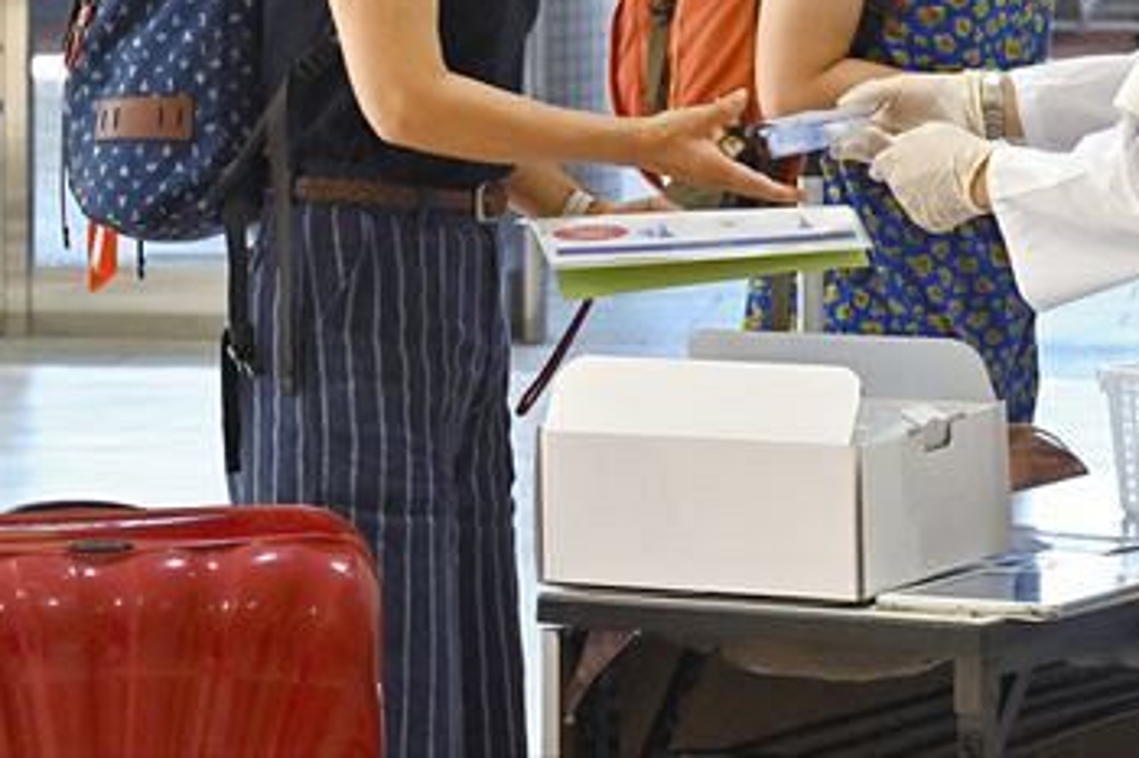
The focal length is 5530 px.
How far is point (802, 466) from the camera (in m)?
4.607
